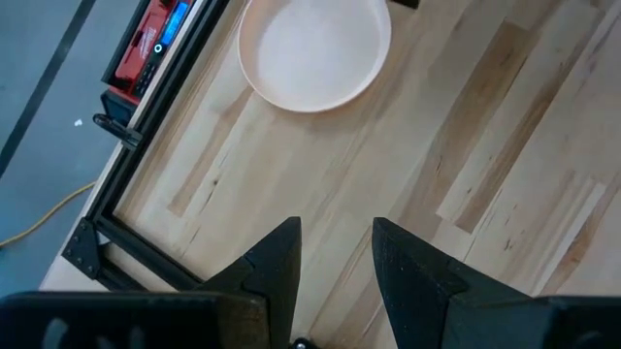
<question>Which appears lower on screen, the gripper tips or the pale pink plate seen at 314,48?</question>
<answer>The gripper tips.</answer>
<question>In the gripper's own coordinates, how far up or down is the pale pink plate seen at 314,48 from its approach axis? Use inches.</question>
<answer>2.9 inches up.</answer>
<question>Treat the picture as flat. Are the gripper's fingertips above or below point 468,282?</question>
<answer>Above.</answer>
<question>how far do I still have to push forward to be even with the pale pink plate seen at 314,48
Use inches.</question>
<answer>12.9 inches.</answer>
